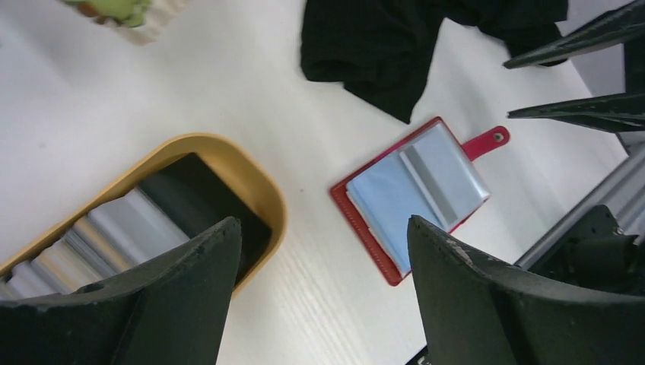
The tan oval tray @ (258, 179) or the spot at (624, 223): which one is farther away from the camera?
the spot at (624, 223)
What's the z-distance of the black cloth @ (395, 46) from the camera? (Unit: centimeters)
32.4 cm
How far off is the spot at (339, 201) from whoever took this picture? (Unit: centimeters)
28.6 cm
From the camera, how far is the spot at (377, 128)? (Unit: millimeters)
325 mm
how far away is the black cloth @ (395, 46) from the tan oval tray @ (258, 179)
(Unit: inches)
7.7 in
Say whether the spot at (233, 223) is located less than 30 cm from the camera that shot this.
yes
